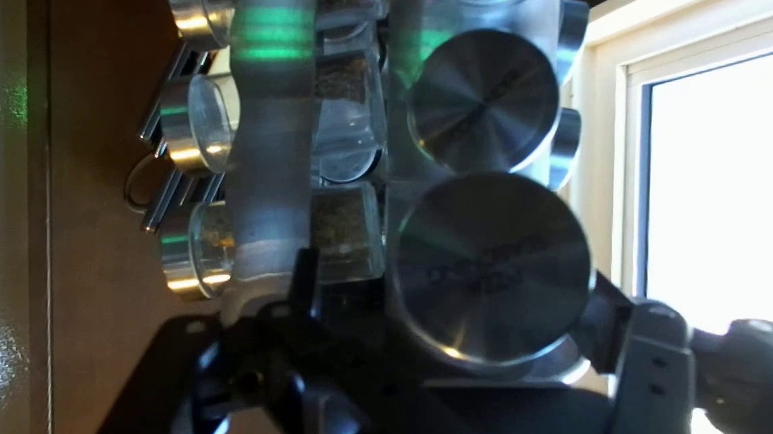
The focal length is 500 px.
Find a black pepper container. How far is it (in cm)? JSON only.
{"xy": [492, 268], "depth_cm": 11.9}
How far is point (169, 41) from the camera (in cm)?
57.1
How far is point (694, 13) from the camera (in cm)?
46.6
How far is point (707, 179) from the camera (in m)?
0.498
